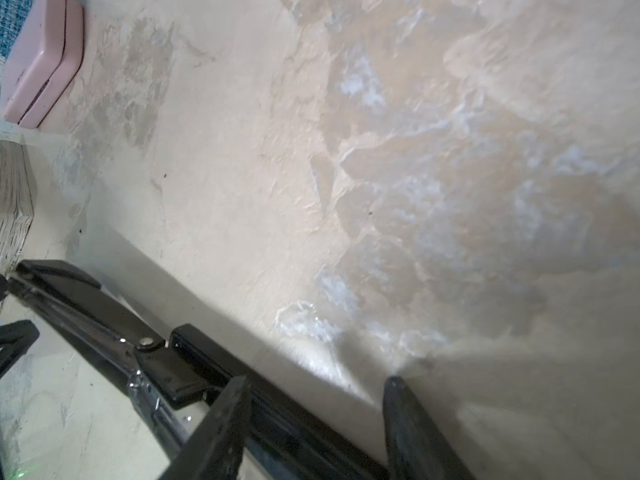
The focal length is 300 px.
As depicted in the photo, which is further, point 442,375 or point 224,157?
point 224,157

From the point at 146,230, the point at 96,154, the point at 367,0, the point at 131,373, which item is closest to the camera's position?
the point at 367,0

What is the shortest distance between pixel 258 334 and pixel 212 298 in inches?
1.41

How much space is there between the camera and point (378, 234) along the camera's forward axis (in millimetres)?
105

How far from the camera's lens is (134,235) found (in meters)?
0.205

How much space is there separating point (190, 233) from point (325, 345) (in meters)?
0.098

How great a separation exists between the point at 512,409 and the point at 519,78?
83 mm

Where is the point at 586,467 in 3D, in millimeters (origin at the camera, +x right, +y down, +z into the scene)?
(63, 50, 74)

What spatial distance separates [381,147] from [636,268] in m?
0.071

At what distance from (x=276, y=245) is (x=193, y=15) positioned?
14.5 cm

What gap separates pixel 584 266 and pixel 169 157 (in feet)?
0.645

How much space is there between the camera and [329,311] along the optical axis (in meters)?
0.115

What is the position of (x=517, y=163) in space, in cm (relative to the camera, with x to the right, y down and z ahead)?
(5.4, -2.0, 8.2)

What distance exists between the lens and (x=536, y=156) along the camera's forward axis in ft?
0.262

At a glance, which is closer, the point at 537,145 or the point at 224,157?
the point at 537,145

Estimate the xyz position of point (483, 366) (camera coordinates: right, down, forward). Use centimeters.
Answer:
(4.5, 3.3, 8.6)

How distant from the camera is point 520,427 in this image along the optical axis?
0.267ft

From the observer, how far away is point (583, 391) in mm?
74

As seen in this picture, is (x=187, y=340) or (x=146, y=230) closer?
(x=187, y=340)

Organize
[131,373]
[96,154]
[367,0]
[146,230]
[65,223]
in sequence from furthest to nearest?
[65,223] > [96,154] > [146,230] > [131,373] > [367,0]

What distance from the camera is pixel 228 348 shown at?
146 millimetres

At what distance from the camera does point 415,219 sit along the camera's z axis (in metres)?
0.098

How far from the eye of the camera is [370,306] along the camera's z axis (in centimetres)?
10.6
